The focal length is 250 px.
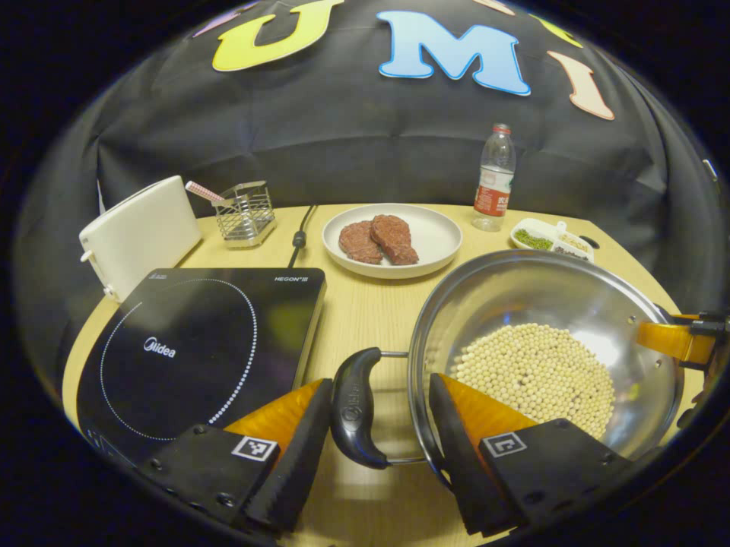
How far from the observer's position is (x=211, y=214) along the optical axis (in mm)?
577

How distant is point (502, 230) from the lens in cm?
42.3

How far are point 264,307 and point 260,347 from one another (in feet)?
0.161

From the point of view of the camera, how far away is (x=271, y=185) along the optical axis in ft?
1.704

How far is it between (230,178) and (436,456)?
26.28 inches

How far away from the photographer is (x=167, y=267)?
337 millimetres

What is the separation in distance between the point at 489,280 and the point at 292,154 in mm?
498

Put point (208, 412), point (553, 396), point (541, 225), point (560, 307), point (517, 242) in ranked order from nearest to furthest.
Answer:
point (208, 412), point (553, 396), point (560, 307), point (517, 242), point (541, 225)

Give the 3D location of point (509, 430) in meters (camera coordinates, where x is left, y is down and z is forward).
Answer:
(-0.061, 0.075, 0.068)

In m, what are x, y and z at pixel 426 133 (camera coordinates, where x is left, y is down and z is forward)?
(-0.131, -0.349, 0.436)

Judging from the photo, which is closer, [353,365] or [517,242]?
[353,365]

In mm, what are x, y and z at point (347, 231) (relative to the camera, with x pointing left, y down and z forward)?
(30, -79, 394)

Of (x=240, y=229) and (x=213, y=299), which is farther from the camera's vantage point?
(x=240, y=229)

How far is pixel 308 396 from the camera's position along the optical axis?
0.379 ft

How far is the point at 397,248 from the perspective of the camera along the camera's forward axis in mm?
332

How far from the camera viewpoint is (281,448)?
0.067m

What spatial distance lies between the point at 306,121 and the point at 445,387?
1.870 feet

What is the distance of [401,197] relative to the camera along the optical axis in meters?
0.542

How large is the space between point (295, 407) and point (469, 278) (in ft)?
0.557

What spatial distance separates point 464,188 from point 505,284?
0.397 metres

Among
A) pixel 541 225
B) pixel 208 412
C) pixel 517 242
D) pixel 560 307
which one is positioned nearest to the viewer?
pixel 208 412

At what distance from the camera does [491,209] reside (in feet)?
1.279
